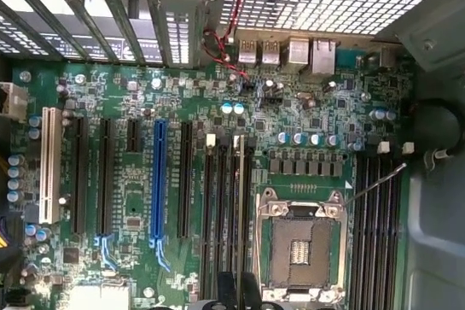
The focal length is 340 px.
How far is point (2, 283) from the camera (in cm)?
23.4
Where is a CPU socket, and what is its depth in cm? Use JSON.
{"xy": [300, 248], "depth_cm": 27.2}
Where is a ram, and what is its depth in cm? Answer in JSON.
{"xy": [239, 202], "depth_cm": 26.6}
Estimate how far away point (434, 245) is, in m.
0.25
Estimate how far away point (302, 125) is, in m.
0.27
